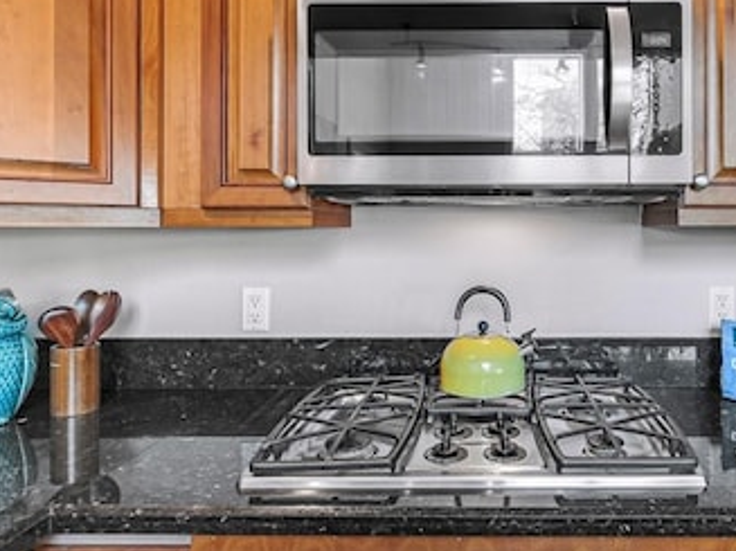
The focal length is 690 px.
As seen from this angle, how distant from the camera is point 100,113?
4.76ft

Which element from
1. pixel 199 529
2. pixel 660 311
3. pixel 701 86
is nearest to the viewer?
pixel 199 529

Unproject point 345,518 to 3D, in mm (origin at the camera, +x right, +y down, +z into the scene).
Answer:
(-29, 372, 1110)

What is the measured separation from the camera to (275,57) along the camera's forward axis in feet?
4.76

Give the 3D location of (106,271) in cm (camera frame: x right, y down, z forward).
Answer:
(-68, -2, 191)

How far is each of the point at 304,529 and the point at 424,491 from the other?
19cm

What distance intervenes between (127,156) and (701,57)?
122cm

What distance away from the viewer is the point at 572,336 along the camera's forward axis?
1.77 metres

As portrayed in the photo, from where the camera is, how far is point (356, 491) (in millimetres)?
1156

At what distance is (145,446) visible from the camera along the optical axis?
4.71 feet

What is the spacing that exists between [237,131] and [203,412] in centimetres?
65

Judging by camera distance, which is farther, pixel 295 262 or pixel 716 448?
pixel 295 262

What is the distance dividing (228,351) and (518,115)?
1.00 meters

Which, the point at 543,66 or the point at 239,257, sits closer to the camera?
the point at 543,66

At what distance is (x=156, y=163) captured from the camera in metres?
1.51

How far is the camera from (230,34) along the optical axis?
1.46m

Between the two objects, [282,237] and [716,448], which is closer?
[716,448]

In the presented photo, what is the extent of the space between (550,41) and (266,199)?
0.68 m

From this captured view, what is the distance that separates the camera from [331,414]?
1.50m

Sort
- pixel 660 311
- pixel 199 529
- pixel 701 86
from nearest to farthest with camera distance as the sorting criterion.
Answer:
pixel 199 529 < pixel 701 86 < pixel 660 311

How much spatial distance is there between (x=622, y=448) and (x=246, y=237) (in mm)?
1093

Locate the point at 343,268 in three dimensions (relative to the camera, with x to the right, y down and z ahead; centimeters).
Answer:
(-6, -2, 184)

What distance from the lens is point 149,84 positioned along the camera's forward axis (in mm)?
1486
